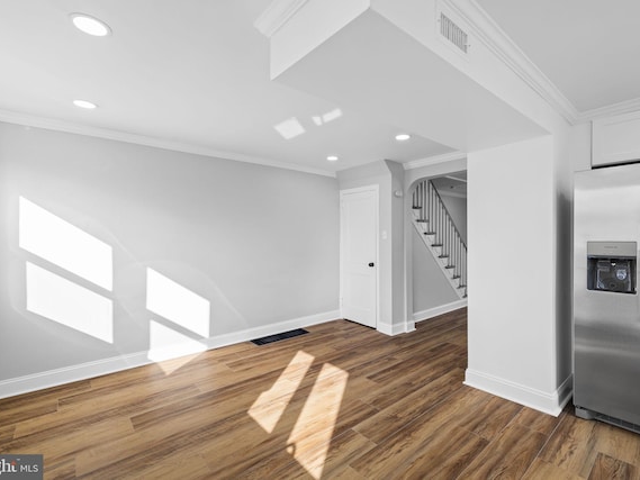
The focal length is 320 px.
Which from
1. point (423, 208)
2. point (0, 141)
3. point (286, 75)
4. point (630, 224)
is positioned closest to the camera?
point (286, 75)

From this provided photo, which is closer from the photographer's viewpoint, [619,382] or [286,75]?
[286,75]

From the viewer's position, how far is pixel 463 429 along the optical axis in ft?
7.66

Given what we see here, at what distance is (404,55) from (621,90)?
2.09m

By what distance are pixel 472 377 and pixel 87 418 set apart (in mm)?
3365

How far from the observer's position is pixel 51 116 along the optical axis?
2.97 m

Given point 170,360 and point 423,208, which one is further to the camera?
point 423,208

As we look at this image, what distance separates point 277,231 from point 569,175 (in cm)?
346

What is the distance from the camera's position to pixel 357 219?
516 cm

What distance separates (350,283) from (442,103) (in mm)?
3731

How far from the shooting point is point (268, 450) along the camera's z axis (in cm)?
216

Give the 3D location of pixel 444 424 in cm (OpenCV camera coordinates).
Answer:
(96, 141, 241)

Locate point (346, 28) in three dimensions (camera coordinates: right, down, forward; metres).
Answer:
(0.10, -0.82, 1.22)

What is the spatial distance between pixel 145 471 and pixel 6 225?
2526 millimetres

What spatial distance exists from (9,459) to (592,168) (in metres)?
4.98

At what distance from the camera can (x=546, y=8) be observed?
4.93 feet

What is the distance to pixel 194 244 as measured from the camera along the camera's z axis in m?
3.94

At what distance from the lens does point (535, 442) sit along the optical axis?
7.16 feet

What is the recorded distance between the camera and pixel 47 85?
7.80ft

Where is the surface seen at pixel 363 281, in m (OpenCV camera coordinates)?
(0.71, 0.67, 5.08)

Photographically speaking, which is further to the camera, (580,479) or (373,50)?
(580,479)

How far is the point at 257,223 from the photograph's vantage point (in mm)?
4484

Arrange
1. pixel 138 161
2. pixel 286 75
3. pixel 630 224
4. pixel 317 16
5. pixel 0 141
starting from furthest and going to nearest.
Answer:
pixel 138 161, pixel 0 141, pixel 630 224, pixel 286 75, pixel 317 16
